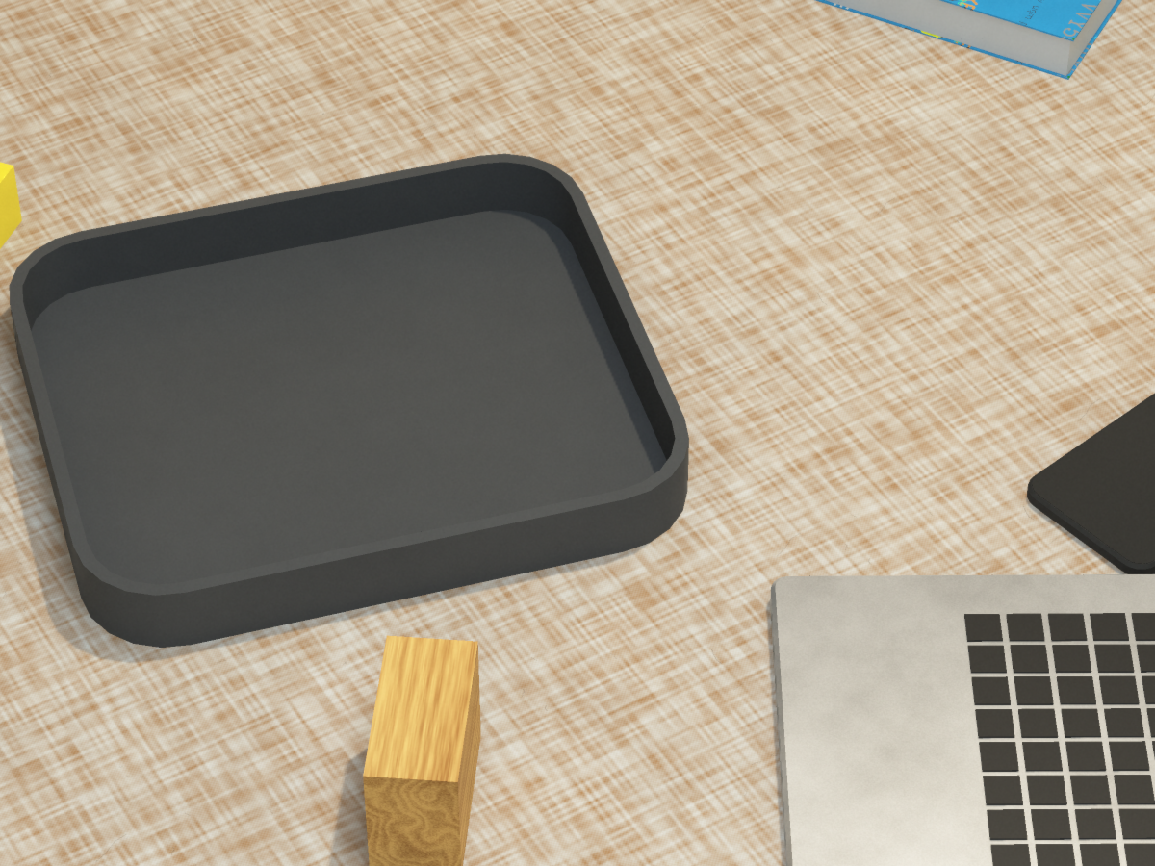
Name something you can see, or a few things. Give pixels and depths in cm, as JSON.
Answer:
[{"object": "block", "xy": [423, 752], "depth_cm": 146.2}]

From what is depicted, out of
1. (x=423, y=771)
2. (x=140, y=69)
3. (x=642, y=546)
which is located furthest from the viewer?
(x=140, y=69)

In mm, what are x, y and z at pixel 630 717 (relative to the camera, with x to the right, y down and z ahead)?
(24, 127, 1558)

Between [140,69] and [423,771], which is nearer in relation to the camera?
[423,771]

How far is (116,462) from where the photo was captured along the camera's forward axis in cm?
166.8

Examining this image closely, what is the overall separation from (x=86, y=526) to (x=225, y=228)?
0.20m

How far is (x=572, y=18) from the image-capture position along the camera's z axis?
1.92 metres

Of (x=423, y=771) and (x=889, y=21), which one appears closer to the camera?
(x=423, y=771)

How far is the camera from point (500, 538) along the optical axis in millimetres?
1599

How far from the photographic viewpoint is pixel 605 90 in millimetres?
1872

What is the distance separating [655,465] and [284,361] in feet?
0.64

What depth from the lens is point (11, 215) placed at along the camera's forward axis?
1.78 meters

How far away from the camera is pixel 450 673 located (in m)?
1.49

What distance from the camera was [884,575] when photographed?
5.260 ft

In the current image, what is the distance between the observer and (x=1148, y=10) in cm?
192.1

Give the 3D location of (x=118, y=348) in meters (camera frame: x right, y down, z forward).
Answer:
(-0.227, -0.042, 1.724)

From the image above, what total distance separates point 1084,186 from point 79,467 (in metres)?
0.54

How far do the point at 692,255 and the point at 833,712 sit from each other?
32.2 centimetres
